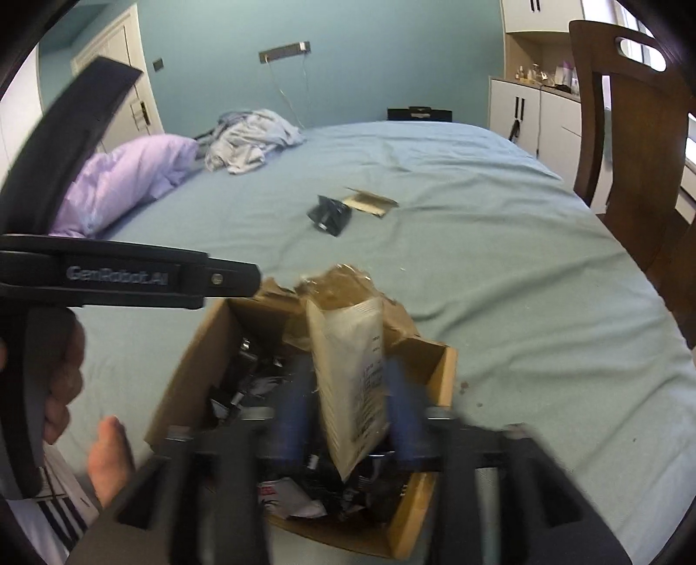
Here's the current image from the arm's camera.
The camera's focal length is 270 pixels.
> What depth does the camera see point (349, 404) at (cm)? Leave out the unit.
10.7
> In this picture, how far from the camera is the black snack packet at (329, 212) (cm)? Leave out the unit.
34.9
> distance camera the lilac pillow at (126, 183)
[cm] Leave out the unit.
50.0
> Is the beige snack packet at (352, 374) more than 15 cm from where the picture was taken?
no
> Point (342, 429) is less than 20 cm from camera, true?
yes
